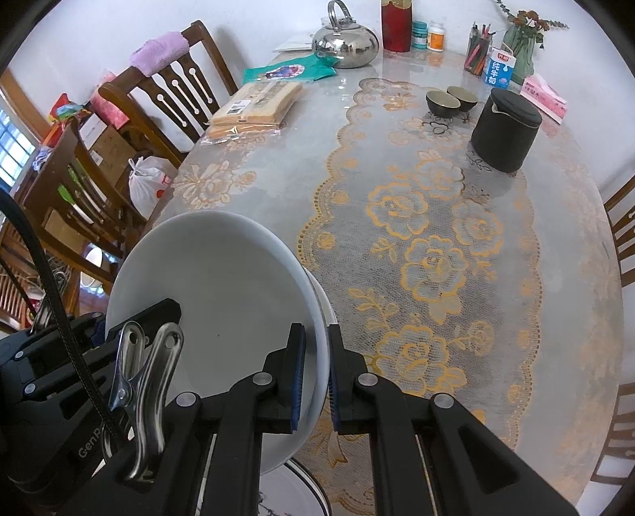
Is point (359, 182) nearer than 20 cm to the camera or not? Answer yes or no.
No
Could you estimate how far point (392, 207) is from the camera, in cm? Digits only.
27.3
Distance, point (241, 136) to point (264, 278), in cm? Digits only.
32.8
